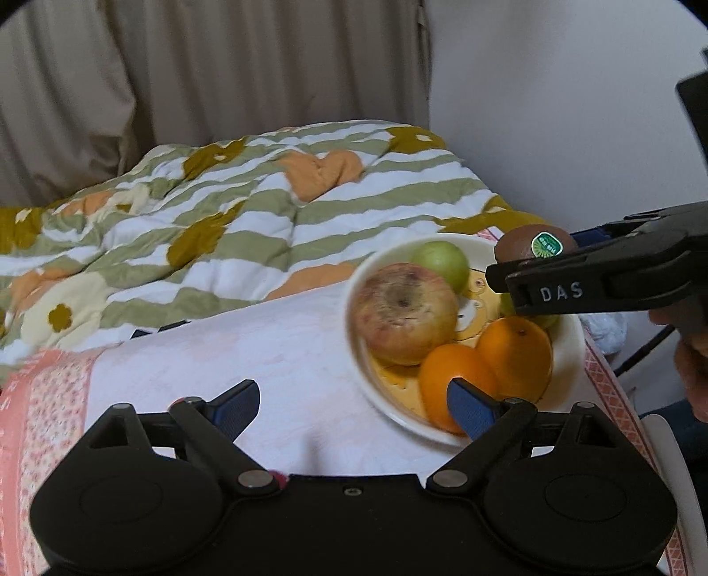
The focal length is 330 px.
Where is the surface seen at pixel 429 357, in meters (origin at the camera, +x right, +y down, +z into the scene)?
(0.045, 0.029, 0.196)

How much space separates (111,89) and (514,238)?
127.3cm

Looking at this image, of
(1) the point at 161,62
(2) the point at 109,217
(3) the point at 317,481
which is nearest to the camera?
(3) the point at 317,481

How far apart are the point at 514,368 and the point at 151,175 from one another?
3.673 feet

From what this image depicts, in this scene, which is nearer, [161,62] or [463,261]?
[463,261]

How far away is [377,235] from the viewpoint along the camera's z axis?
1.944ft

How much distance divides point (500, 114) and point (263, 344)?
3.037 feet

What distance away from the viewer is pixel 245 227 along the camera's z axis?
23.74 inches

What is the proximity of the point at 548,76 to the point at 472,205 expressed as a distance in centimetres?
41.1

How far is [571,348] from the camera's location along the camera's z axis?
225 mm

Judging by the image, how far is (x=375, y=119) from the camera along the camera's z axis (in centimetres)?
113.9

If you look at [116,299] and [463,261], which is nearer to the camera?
[463,261]

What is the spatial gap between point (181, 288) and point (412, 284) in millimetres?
447

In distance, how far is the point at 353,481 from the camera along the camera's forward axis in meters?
0.063

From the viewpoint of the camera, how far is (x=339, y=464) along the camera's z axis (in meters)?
0.208

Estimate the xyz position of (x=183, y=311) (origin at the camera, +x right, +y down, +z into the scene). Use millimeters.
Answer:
(-274, 4, 483)

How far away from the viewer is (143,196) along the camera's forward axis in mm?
799

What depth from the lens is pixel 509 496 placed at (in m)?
0.052

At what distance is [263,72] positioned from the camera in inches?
38.08

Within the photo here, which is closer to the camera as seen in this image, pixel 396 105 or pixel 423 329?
pixel 423 329

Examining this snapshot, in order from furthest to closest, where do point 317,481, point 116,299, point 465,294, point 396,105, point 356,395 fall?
point 396,105 > point 116,299 > point 465,294 > point 356,395 > point 317,481

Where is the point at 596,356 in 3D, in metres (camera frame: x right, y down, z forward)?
(0.215, 0.042, 0.234)

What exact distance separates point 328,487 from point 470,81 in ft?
3.754
